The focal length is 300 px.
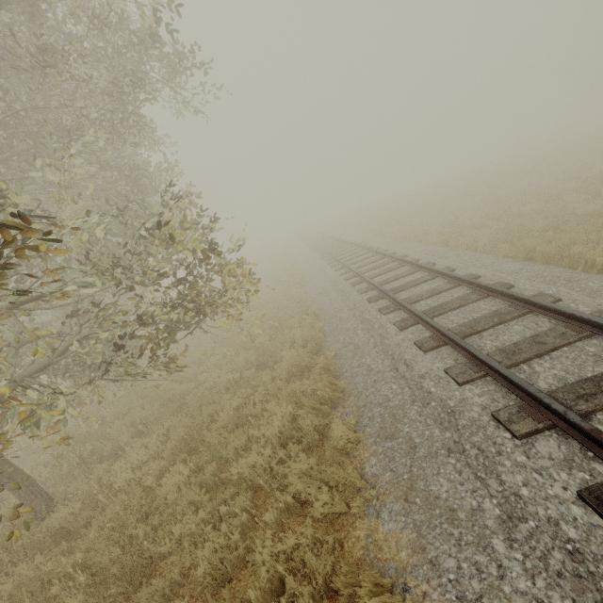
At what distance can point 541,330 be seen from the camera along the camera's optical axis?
468cm

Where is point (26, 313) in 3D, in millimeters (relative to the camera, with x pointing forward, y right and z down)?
(2668, -2430, 104)

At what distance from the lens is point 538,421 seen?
3229 mm

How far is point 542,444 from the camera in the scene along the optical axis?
3.06 meters

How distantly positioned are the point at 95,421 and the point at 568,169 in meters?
23.2

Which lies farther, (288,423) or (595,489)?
(288,423)

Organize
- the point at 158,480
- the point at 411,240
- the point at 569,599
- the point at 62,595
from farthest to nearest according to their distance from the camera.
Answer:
the point at 411,240 > the point at 158,480 > the point at 62,595 > the point at 569,599

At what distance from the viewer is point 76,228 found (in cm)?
193

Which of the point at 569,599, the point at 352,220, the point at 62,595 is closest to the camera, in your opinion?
the point at 569,599

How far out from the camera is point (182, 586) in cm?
383

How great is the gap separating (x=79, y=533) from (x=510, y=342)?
8.06 metres

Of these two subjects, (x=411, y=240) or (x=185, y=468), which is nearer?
(x=185, y=468)

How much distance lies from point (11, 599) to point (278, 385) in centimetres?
496

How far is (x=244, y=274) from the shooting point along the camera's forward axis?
6.70 m

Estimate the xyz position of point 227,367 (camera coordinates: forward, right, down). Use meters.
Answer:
(8.23, -2.02, 1.81)

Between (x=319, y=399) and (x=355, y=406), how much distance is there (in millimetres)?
1064

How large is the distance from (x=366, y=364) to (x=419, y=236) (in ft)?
33.2

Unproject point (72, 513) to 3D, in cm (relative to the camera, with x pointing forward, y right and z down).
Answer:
(556, -423, 392)

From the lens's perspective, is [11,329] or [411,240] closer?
[11,329]

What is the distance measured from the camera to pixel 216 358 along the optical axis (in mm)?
9961

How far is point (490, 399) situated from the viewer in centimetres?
384
